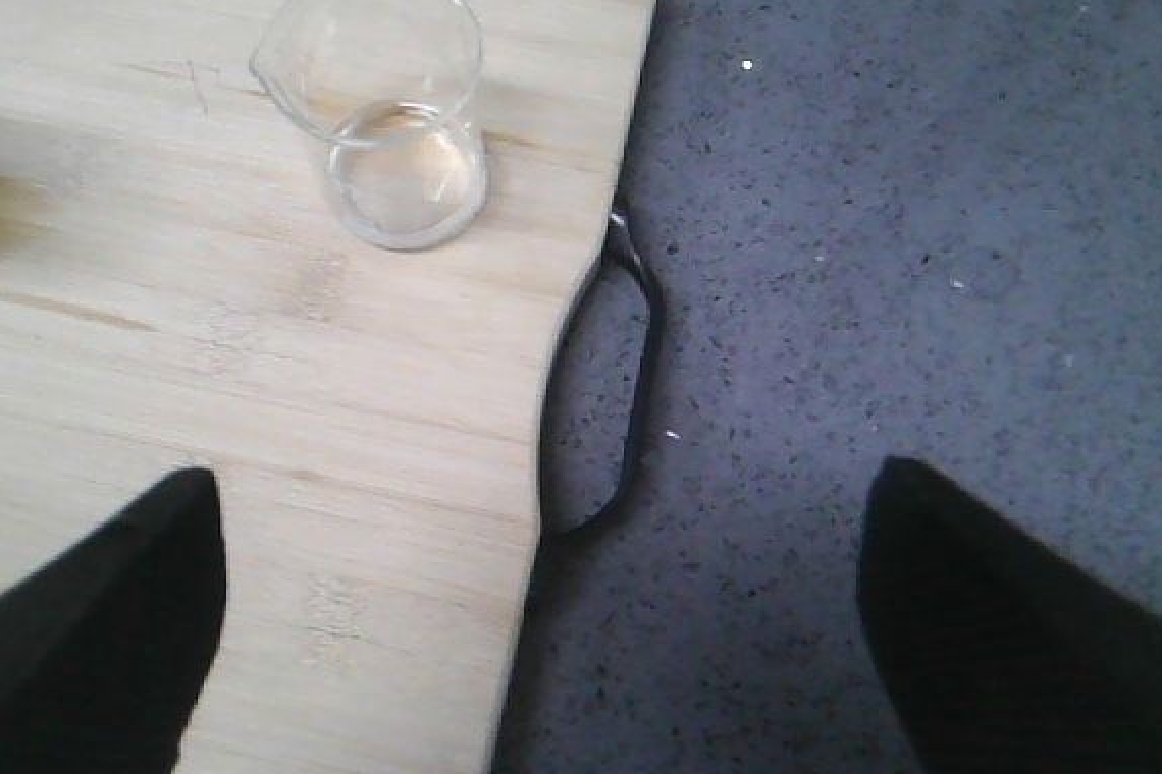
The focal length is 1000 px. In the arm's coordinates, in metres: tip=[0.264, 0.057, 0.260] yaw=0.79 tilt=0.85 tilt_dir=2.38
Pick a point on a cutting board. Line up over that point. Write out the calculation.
Cutting board: pixel (137, 296)
Where the gripper would land: (584, 672)
Gap right in the picture ≈ -0.113 m
Gap up in the picture ≈ 0.092 m
Picture right, in the arm's axes = (cos(yaw), sin(yaw)) = (cos(0.79), sin(0.79)) = (0.704, 0.710)
Picture up, in the arm's axes = (-sin(yaw), cos(yaw)) = (-0.710, 0.704)
Move = gap right · picture right + gap up · picture up = -0.113 · (0.704, 0.710) + 0.092 · (-0.710, 0.704) = (-0.145, -0.015) m
Goal = tip + move = (0.264, 0.057) + (-0.145, -0.015) = (0.119, 0.042) m
Length of the move = √((-0.145)² + (-0.015)²) = 0.146 m
Lined up already (within 0.02 m)? 0.146 ≥ 0.02, so no
